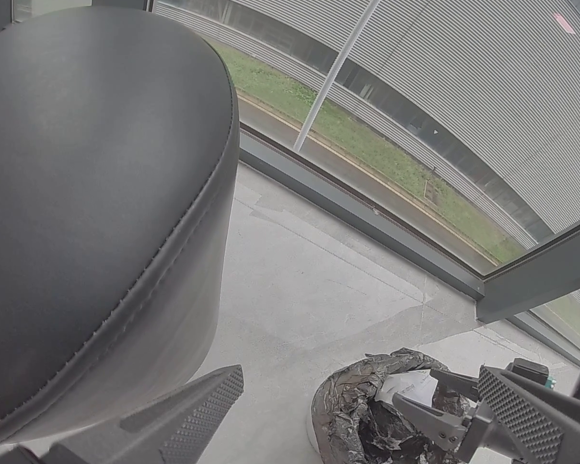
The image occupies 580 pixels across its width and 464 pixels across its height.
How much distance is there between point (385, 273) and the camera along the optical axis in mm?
645

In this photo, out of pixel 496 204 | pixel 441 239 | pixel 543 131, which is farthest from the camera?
pixel 441 239

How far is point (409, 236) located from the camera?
691 millimetres

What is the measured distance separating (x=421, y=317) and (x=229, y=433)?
55.4cm

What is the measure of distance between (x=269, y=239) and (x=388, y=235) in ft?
1.086

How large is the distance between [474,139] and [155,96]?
2.019 feet

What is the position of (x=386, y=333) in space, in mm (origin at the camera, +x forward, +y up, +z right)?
(555, -255, 232)

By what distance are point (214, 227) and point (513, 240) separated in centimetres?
84.8

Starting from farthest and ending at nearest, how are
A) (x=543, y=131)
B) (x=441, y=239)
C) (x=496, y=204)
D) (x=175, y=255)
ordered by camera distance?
(x=441, y=239) → (x=496, y=204) → (x=543, y=131) → (x=175, y=255)

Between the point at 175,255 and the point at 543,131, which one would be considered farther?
the point at 543,131

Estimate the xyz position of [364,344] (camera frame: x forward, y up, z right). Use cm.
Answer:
(52.5, -26.5, 16.3)

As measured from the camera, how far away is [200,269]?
0.446 feet

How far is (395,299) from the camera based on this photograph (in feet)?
2.009

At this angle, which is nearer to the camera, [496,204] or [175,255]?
[175,255]

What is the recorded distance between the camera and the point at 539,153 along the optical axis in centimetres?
38.2

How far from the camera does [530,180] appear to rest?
43.6cm

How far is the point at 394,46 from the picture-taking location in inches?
16.14

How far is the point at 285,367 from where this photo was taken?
1.515ft

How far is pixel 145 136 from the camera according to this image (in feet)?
0.323

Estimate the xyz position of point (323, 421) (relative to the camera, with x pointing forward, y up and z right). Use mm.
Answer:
(270, -245, 31)

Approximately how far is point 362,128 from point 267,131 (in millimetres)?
265

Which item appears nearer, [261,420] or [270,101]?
[261,420]

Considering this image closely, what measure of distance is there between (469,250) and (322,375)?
2.032 ft
